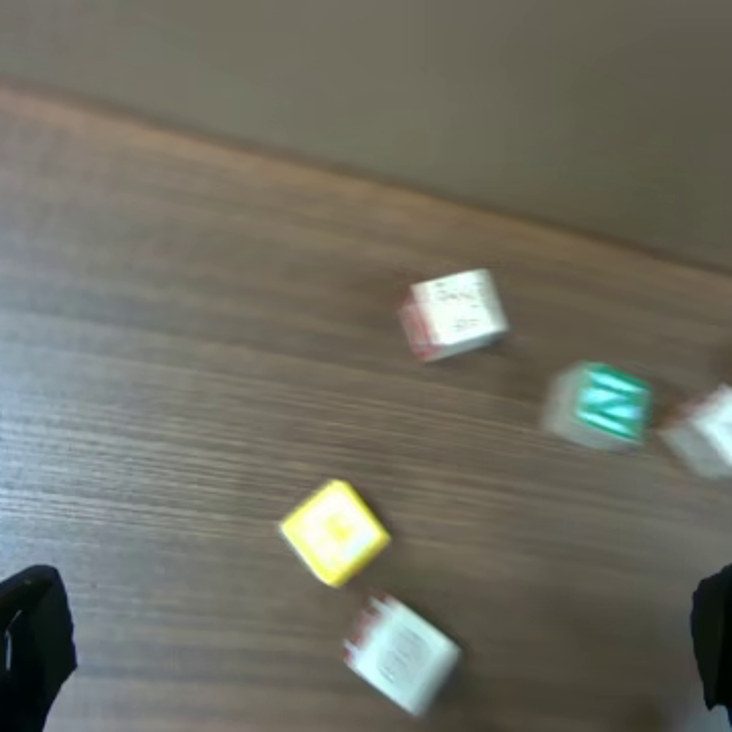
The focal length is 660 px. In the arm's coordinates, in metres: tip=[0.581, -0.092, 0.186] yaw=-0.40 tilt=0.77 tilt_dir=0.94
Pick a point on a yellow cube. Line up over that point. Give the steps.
Yellow cube: at (332, 529)
Spot straight below the gripper: (291, 574)
Gap right in the picture ≈ 0.012 m
Gap up in the picture ≈ 0.017 m
Picture right, in the arm's axes = (cos(yaw), sin(yaw)) = (cos(-0.40), sin(-0.40)) = (0.921, -0.389)
Picture up, in the arm's axes = (-sin(yaw), cos(yaw)) = (0.389, 0.921)
Move = gap right × picture right + gap up × picture up = 0.012 × (0.921, -0.389) + 0.017 × (0.389, 0.921) = (0.018, 0.011) m
Target = tip + move = (0.581, -0.092) + (0.018, 0.011) = (0.599, -0.081) m
Length of the move = √(0.018² + 0.011²) = 0.021 m
Already lined up (within 0.02 m)? 0.021 ≥ 0.02, so no
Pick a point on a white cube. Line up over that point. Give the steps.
White cube: at (454, 318)
Spot straight below the gripper: (291, 574)
Gap right in the picture ≈ 0.062 m
Gap up in the picture ≈ 0.108 m
Picture right, in the arm's axes = (cos(yaw), sin(yaw)) = (cos(-0.40), sin(-0.40)) = (0.921, -0.389)
Picture up, in the arm's axes = (-sin(yaw), cos(yaw)) = (0.389, 0.921)
Move = gap right × picture right + gap up × picture up = 0.062 × (0.921, -0.389) + 0.108 × (0.389, 0.921) = (0.099, 0.075) m
Target = tip + move = (0.581, -0.092) + (0.099, 0.075) = (0.680, -0.017) m
Length of the move = √(0.099² + 0.075²) = 0.124 m
Already lined up (within 0.02 m)? 0.124 ≥ 0.02, so no
